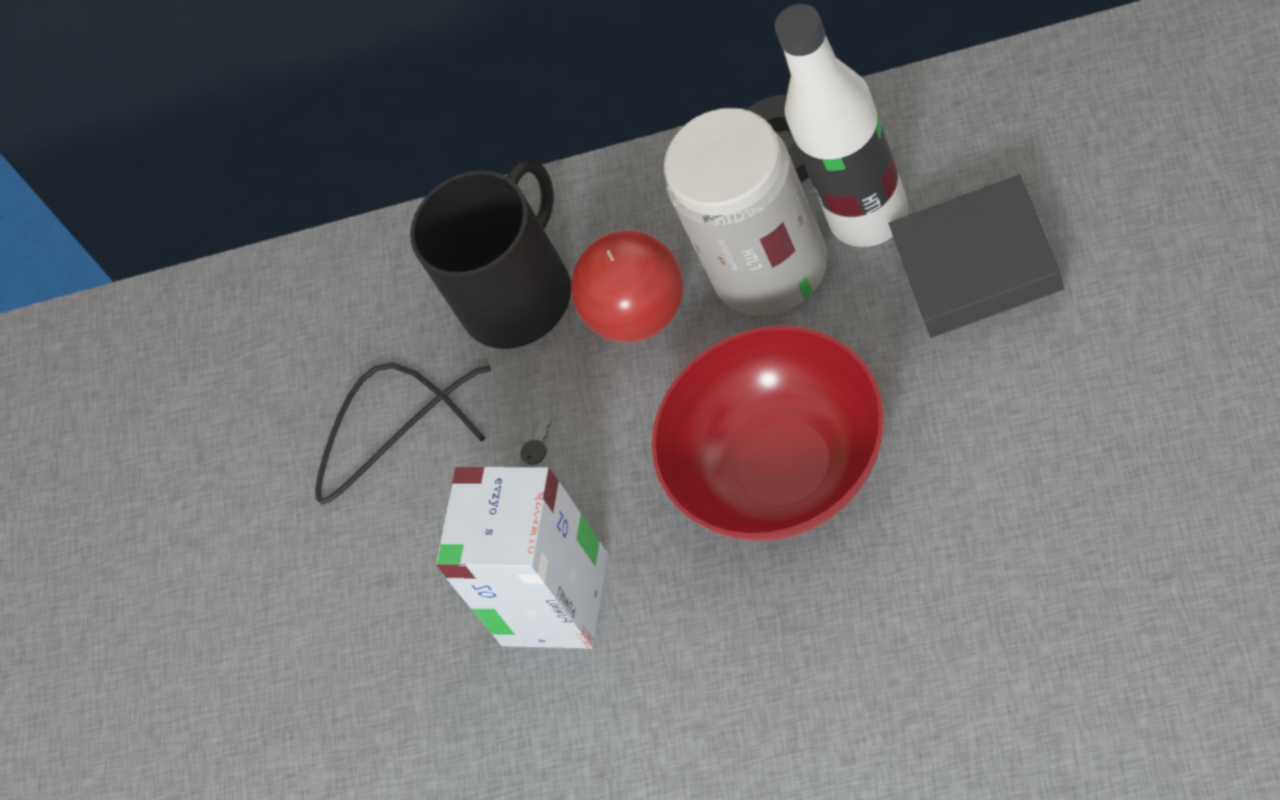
[request] In this picture, how far from the camera is the mug at <479, 236>?
A: 1.9 m
B: 3.2 m
[reply] A
[request] Using depth, how far is the bottle at <838, 134> from the point at <1215, 559>? A rough figure will do.
[reply] 0.4 m
[request] At what distance from the camera does the point at <744, 195> appear?
A: 2.5 m
B: 1.7 m
[reply] B
[request] The bottle at <838, 134> is how far from the camera?
A: 0.7 m
B: 1.7 m
C: 0.4 m
D: 1.1 m
[reply] B
[request] From the viewpoint of this shot, is the box at <523, 556> under 3.7 m away?
A: Yes
B: No
[reply] A
[request] Compute the depth of the point at <1215, 559> in camera coordinates.
A: 3.2 m
B: 0.8 m
C: 1.6 m
[reply] C
